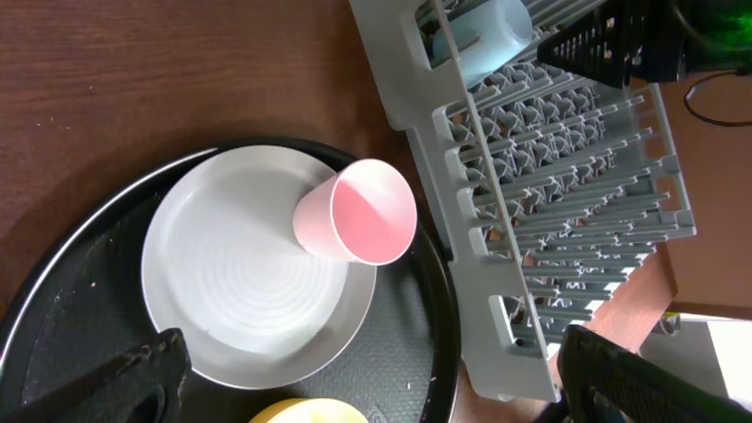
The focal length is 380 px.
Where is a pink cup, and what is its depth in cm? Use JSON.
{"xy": [358, 214], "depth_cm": 32.3}
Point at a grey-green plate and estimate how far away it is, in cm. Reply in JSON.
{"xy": [223, 294], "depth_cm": 29.0}
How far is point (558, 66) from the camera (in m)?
0.32
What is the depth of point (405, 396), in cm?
37.6
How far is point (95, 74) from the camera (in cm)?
26.7
